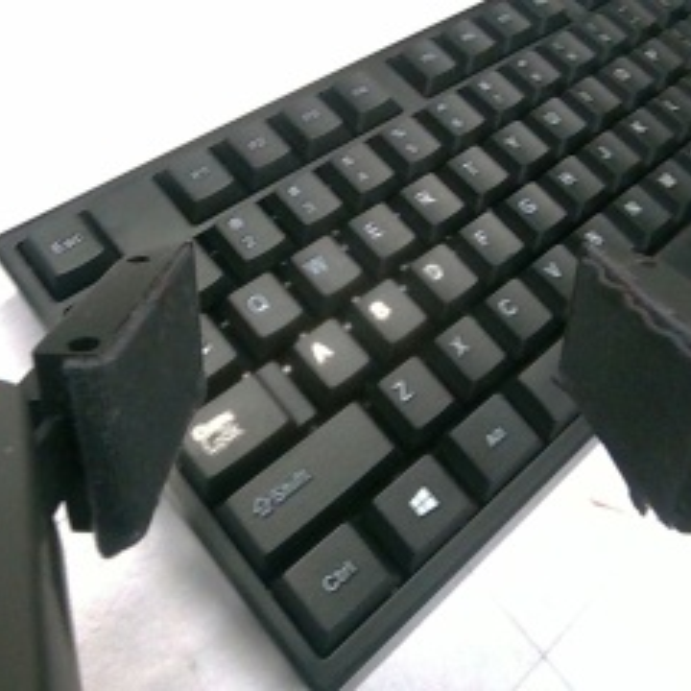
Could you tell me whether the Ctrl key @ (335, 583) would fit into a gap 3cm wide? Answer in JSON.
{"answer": true}
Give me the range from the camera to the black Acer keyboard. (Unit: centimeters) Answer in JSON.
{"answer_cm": 19.7}
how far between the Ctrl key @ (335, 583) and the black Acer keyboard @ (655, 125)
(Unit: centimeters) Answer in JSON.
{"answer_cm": 17.1}
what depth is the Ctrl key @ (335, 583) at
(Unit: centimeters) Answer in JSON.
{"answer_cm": 12.4}
